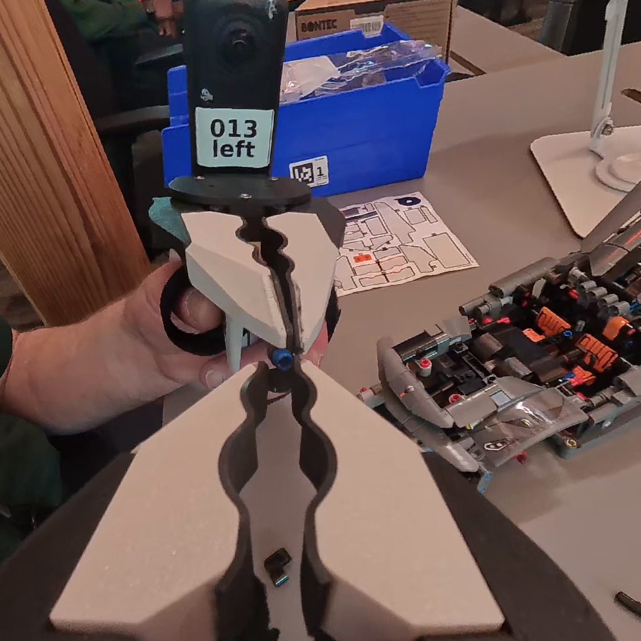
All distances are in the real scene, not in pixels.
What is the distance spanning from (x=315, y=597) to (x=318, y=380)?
0.059 m

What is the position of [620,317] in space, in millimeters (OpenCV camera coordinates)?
(176, 3, 297)

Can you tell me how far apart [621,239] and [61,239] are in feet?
2.297

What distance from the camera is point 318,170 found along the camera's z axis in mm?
539

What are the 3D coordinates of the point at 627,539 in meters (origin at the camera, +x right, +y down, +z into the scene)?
(0.161, 0.117, 0.241)

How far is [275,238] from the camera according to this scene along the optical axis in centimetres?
20.6

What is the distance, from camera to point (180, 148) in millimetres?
485

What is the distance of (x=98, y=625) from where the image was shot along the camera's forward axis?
5.3cm

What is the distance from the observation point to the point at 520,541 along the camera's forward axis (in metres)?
0.073

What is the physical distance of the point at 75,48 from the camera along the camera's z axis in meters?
1.208

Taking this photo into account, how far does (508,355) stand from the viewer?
29.4cm

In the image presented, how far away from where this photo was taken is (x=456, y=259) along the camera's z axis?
449 millimetres

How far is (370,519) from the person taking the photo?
7.5cm

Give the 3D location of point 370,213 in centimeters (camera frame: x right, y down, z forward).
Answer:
(4.8, -10.6, 52.5)
